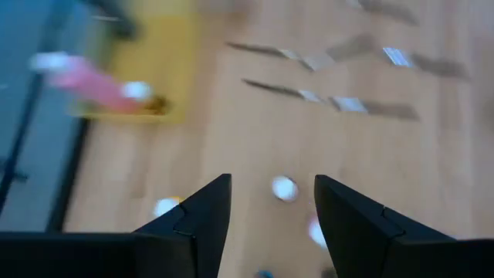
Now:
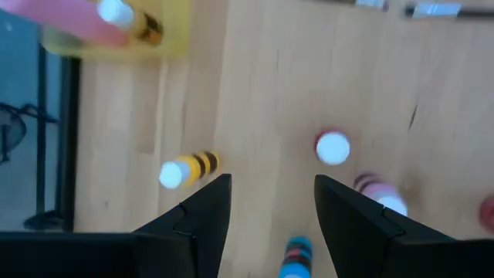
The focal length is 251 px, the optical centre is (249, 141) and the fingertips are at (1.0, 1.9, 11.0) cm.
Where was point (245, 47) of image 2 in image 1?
[224, 119]
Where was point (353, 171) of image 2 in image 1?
[304, 209]
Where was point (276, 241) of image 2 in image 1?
[247, 272]
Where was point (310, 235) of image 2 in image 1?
[273, 268]
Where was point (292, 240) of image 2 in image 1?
[258, 273]
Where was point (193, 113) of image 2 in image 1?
[181, 165]
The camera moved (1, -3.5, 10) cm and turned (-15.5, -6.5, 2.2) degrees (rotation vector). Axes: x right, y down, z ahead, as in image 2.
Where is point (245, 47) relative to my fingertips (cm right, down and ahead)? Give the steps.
Match in image 1: (224, 119)
Lens distortion: small
Without the rotation = (224, 119) rotated by (15.5, 6.5, -2.2) degrees = (250, 48)
Disparity in x = 250 - 245 = 5 px, too small to triangulate
Depth ≈ 32.7 cm
Right of the camera = (x - centre x) × depth / focal length = (245 - 249) × 32.7 / 251 = -0.5 cm
Down from the camera = (y - centre y) × depth / focal length = (47 - 141) × 32.7 / 251 = -12.2 cm
Offset = (right, down, depth) - fingertips = (-0.5, -12.2, 32.7) - (1.0, 1.9, 11.0) = (-1.5, -14.1, 21.7) cm
Would closing now pinch that exact spot? no
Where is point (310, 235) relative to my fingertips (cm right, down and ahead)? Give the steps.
Match in image 1: (273, 268)
Lens distortion: small
Without the rotation = (273, 268) rotated by (15.5, 6.5, -2.2) degrees = (302, 191)
Disparity in y = 191 - 235 = -44 px
Pixels from centre = 191 - 141 = 50 px
Depth = (focal length × move down - pixels from centre × move ahead) / disparity = (251 × (-3.5) - 50 × 10) / (-44) = (-878.5 - 500) / (-44) = -1378.5 / (-44) = 31.3 cm
Right of the camera = (x - centre x) × depth / focal length = (310 - 249) × 31.3 / 251 = 7.6 cm
Down from the camera = (y - centre y) × depth / focal length = (235 - 141) × 31.3 / 251 = 11.7 cm
Offset = (right, down, depth) - fingertips = (7.6, 11.7, 31.3) - (1.0, 1.9, 11.0) = (6.6, 9.8, 20.3) cm
Would closing now pinch that exact spot? no
